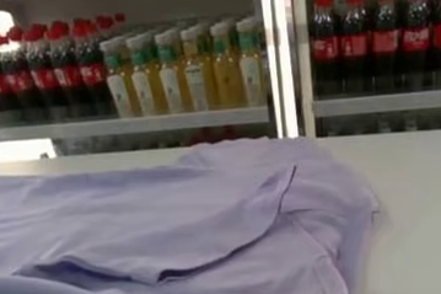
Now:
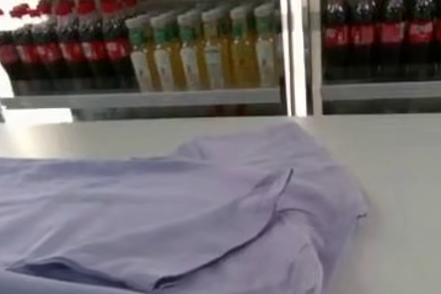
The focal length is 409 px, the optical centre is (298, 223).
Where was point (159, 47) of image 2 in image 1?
[136, 69]
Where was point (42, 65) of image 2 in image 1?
[13, 95]
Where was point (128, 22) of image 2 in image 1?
[103, 45]
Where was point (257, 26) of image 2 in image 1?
[240, 42]
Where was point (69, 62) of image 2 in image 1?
[42, 90]
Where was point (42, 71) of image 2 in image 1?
[13, 102]
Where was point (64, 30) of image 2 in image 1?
[35, 56]
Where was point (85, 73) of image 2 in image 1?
[59, 101]
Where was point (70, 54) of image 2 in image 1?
[42, 82]
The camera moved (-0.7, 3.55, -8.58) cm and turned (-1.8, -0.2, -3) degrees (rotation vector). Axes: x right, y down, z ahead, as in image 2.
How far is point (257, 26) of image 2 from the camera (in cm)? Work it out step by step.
In image 1: (240, 42)
Lens distortion: small
Corrected for the turn = (240, 42) rotated by (1.8, 0.2, 3) degrees = (251, 24)
Parallax in x = 251 - 257 = -6 px, too small to triangulate
Estimated depth: about 107.4 cm
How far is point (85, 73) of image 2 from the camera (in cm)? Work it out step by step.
In image 1: (59, 101)
Lens distortion: small
Corrected for the turn = (59, 101) rotated by (1.8, 0.2, 3) degrees = (66, 75)
Parallax in x = 66 - 85 = -19 px
Pixels from centre = 66 - 298 = -232 px
Depth = (focal length * move right - pixels from centre * move ahead) / parallax = (409 * (-0.7) - (-232) * (-8.58)) / (-19) = (-286.3 - 1990.56) / (-19) = -2276.86 / (-19) = 119.8 cm
